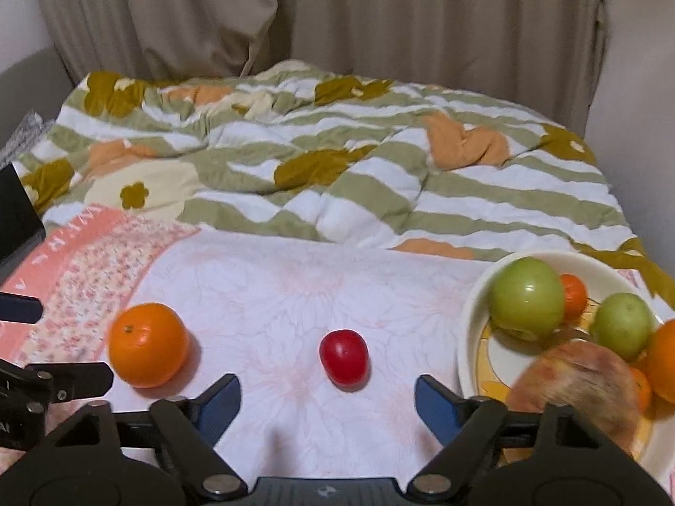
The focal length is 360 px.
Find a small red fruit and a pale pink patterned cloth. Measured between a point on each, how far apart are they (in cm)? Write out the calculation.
Small red fruit: pixel (343, 347), depth ~ 21.5 cm
Pale pink patterned cloth: pixel (257, 302), depth ~ 26.7 cm
Difference across the image ~ 6.7 cm
Depth difference = 26.7 - 21.5 = 5.2 cm
Distance = sqrt(difference across the image**2 + depth difference**2) = sqrt(6.7**2 + 5.2**2) = 8.5 cm
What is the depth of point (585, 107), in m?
0.873
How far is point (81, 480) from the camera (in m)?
0.048
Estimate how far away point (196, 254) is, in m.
0.308
